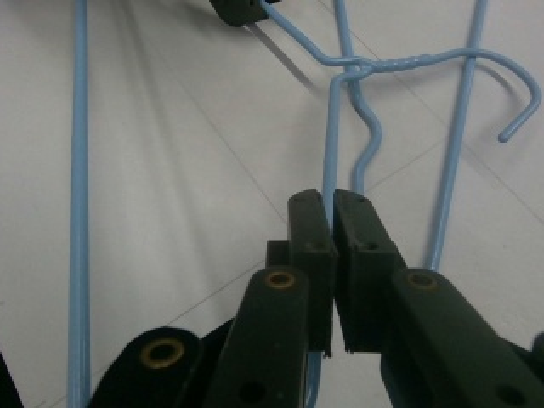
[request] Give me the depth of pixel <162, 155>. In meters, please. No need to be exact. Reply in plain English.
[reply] Depth: 0.16 metres.
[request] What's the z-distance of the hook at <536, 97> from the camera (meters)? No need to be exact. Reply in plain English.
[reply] 0.18 metres from the camera.
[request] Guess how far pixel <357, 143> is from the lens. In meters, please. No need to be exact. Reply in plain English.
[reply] Roughly 0.17 metres from the viewpoint.
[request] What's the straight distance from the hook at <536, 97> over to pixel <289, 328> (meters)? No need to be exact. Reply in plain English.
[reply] About 0.19 metres, straight-line.
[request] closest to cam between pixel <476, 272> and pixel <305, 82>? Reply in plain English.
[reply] It looks like pixel <476, 272> is nearer.
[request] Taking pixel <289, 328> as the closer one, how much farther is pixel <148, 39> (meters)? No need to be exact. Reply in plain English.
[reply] About 0.13 metres.
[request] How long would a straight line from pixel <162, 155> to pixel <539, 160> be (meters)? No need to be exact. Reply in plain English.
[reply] Roughly 0.17 metres in a straight line.
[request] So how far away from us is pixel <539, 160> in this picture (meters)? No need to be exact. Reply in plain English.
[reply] 0.17 metres.
